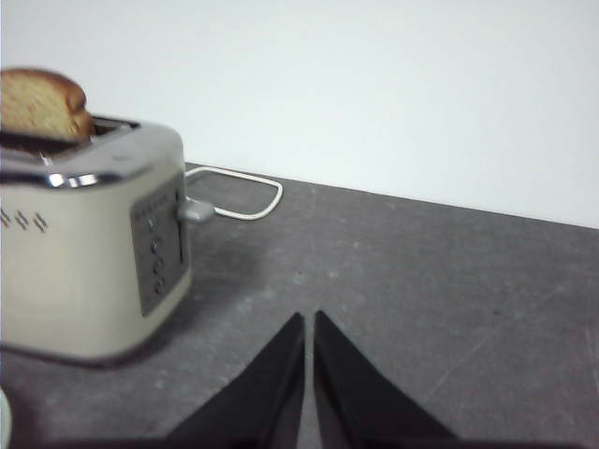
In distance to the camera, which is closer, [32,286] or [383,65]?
[32,286]

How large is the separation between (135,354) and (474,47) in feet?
1.990

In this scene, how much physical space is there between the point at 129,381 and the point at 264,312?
0.474 ft

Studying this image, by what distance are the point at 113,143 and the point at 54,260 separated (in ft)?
0.327

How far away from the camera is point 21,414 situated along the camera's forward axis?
0.314m

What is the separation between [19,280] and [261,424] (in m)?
0.318

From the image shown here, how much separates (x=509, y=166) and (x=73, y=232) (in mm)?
644

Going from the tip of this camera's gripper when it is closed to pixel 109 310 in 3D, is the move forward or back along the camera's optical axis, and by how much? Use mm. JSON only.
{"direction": "forward", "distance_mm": 205}

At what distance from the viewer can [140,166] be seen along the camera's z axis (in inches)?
12.38

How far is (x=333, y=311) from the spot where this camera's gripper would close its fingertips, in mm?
345

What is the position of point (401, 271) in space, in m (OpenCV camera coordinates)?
(0.122, 0.063, 0.545)

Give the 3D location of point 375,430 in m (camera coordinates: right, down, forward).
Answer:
(0.011, 0.033, 0.067)

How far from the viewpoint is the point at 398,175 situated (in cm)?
74.5

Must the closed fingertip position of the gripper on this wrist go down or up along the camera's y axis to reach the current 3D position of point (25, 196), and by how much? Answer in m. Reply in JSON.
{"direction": "up", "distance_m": 0.047}

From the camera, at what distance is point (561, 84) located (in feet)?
2.050

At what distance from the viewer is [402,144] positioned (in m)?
0.718

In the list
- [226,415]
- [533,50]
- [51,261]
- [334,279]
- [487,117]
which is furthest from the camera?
[487,117]

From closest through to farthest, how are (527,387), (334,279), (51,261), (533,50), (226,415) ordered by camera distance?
(226,415) → (51,261) → (527,387) → (334,279) → (533,50)

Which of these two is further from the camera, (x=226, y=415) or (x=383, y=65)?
(x=383, y=65)

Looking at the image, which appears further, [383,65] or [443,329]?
[383,65]

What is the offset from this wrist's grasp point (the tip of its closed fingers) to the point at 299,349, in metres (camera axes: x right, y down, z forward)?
(-0.003, 0.000, -0.023)

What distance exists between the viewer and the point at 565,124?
0.647m

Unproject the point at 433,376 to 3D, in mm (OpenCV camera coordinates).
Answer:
(117, 141, 390)

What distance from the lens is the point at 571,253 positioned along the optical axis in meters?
0.624

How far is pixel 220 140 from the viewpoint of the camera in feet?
2.607

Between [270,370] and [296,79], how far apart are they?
680mm

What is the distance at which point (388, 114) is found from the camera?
0.701 metres
